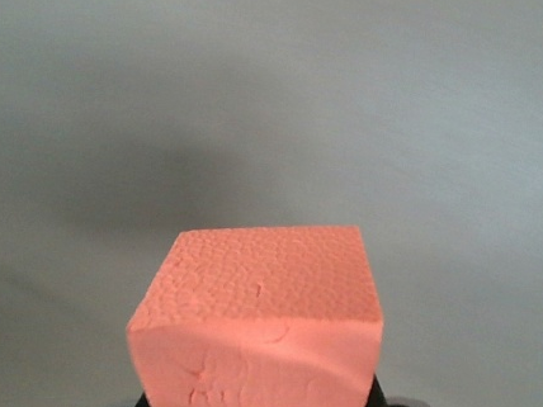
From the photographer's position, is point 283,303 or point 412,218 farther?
point 412,218

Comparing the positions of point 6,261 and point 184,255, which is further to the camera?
point 6,261

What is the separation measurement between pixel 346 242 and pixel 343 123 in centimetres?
15.1

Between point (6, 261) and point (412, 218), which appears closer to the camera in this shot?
point (412, 218)

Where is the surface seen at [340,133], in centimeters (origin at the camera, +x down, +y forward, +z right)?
(-4.2, 29.2, 4.2)

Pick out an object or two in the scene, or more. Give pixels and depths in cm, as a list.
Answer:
- orange block [260, 331]: 11.8 cm

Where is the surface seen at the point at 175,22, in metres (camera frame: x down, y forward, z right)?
(-0.105, 0.285, -0.055)

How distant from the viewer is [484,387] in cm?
32.0

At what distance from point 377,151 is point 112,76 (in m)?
0.164

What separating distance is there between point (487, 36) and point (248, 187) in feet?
0.546

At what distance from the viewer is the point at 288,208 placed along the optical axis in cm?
30.4

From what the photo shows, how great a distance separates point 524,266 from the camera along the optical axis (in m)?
0.301

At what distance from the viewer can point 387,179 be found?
0.295 metres

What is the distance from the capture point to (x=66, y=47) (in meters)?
0.292

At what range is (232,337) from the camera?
119 mm

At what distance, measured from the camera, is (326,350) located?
11.9cm

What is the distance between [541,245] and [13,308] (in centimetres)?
34.1

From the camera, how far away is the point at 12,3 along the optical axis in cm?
28.9
